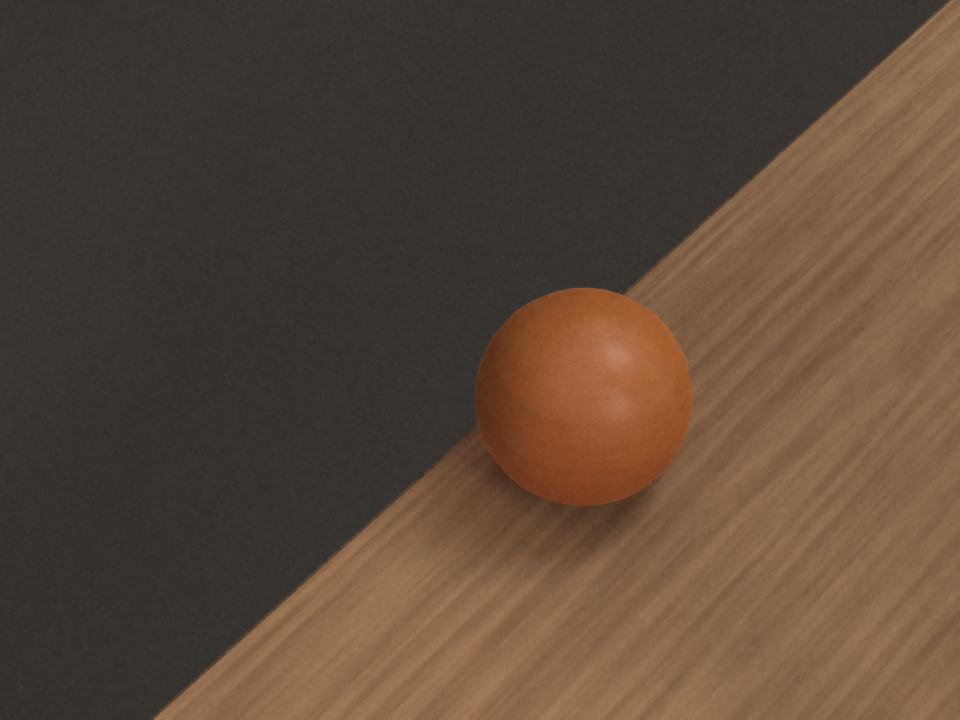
[request] what is distance of the ball to the camera
A: 37.5 centimeters B: 67.8 centimeters C: 20.8 centimeters D: 122.3 centimeters
[reply] B
[request] Please work out how wide the ball is.
A: 3.2 centimeters B: 6.5 centimeters
[reply] B
